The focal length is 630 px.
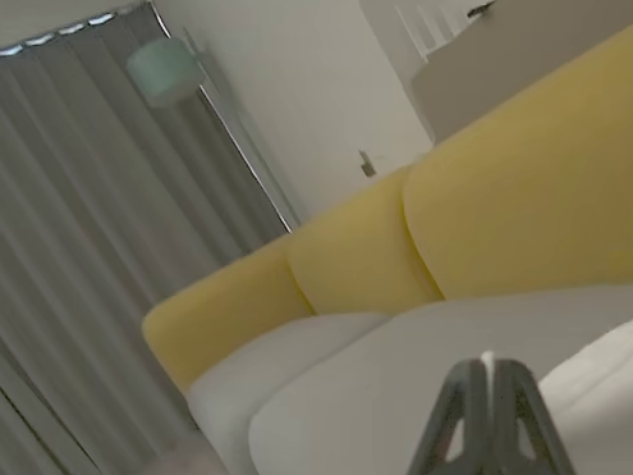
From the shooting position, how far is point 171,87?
3.100 m

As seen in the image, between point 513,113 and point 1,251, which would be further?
point 1,251

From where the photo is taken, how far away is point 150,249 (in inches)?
136.51

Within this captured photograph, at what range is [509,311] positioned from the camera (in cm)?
99.7

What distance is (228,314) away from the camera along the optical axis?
264.6cm

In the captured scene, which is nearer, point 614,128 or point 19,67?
point 614,128

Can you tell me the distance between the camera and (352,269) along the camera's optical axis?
79.18 inches

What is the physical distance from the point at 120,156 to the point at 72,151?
208 mm

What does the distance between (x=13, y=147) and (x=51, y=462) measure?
147.9cm

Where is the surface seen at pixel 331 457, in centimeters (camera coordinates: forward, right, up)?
(85.2, 1.7, -30.1)

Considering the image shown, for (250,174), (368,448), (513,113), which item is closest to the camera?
(368,448)

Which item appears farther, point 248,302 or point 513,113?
point 248,302

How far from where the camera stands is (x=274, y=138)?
3.063m

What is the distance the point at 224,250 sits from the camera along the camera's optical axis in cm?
354.6

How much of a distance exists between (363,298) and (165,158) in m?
1.838

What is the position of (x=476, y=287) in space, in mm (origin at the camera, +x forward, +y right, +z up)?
(1389, 356, -108)

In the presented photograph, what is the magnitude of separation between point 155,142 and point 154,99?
1.467ft

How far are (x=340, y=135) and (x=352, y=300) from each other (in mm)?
635

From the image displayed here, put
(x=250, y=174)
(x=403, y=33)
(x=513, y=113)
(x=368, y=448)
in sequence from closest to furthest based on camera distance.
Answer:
1. (x=368, y=448)
2. (x=513, y=113)
3. (x=403, y=33)
4. (x=250, y=174)

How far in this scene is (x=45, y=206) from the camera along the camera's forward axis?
338.1cm

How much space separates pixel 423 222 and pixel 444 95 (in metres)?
0.436

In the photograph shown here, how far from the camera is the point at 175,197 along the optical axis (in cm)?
353.3

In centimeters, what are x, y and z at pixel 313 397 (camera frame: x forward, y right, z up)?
(116.9, -0.7, -29.4)
